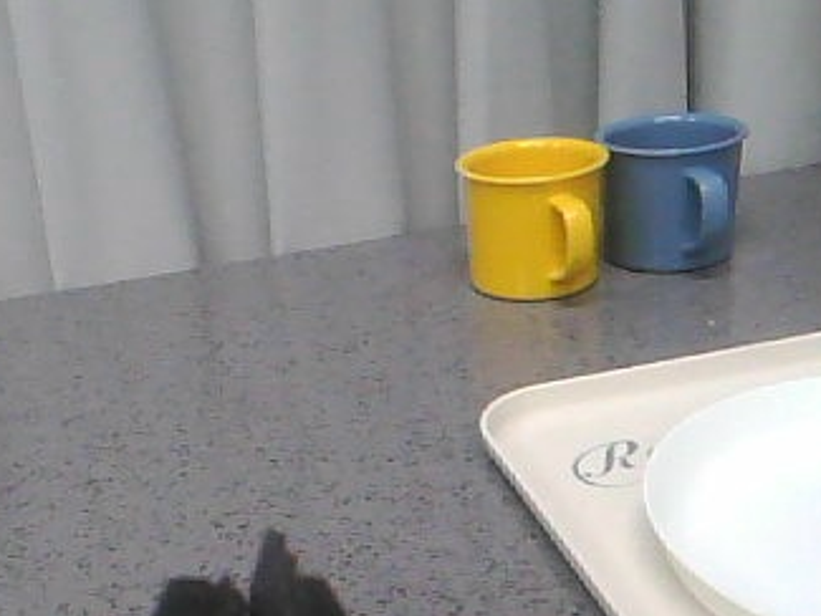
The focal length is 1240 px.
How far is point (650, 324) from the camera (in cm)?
60.4
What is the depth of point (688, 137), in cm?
67.2
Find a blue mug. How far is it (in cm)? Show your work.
Location: (673, 162)
Endpoints: (607, 191), (736, 191)
Apparent size = 736 - 607 = 129 px
Physical size ≈ 6.3 cm
Depth = focal length * physical size / apparent size = 1240 * 6.3 / 129 = 60.6 cm
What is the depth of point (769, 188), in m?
0.764
